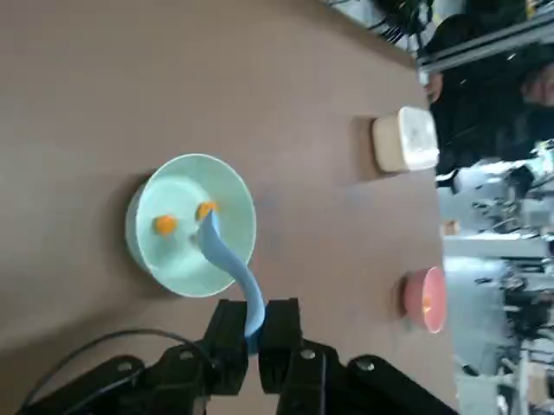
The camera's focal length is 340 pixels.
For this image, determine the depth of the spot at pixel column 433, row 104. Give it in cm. About 143.9 cm
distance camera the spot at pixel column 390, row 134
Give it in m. About 0.603 m
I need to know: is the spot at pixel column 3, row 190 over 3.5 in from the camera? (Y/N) Y
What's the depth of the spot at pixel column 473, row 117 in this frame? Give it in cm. About 137.9 cm
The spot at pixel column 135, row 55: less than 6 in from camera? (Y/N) N
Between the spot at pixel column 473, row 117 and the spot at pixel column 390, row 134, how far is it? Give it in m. About 1.014 m
